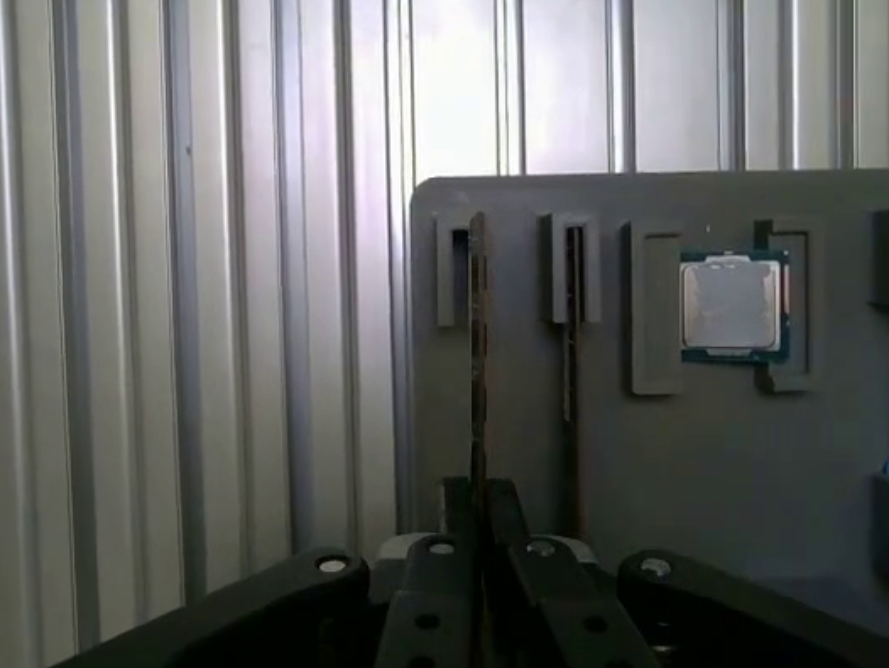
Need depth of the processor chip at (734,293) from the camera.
Looks like 8.6 inches.
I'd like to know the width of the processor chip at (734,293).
About 1.3 inches, judging by the image.
